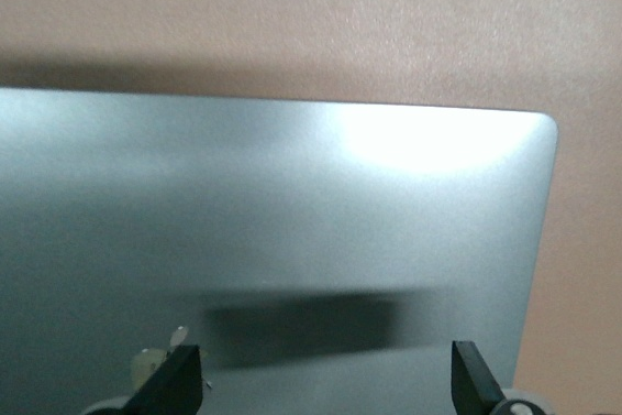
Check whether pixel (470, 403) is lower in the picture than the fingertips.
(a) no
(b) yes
b
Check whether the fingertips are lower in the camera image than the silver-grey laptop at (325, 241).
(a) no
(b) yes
b
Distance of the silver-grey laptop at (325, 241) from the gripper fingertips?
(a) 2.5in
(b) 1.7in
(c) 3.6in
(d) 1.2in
b
